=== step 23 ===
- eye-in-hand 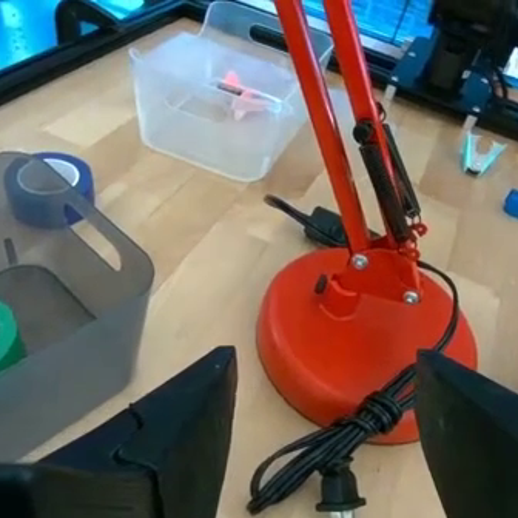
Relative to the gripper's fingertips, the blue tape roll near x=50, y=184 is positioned 140 mm to the left, 11 mm up and 189 mm forward.
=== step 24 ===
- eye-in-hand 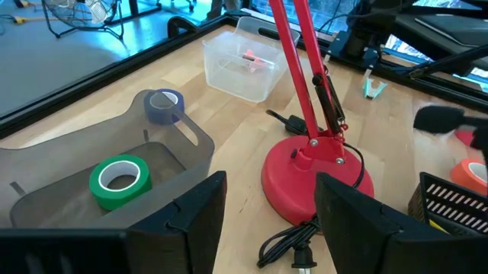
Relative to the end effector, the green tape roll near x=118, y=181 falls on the left.
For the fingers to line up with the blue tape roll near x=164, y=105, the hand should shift 110 mm to the left.
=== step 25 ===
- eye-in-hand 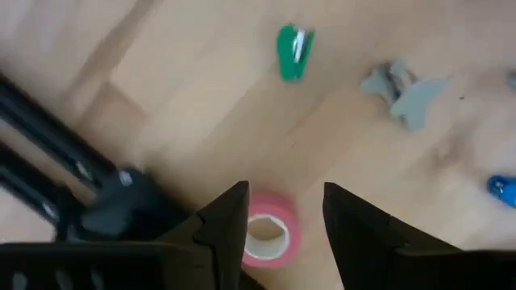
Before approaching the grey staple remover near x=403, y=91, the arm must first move 102 mm to the right and 27 mm up.
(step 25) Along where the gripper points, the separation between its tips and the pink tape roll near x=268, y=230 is 105 mm.
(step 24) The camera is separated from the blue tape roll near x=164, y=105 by 299 mm.
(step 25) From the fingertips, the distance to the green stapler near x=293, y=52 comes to 119 mm.
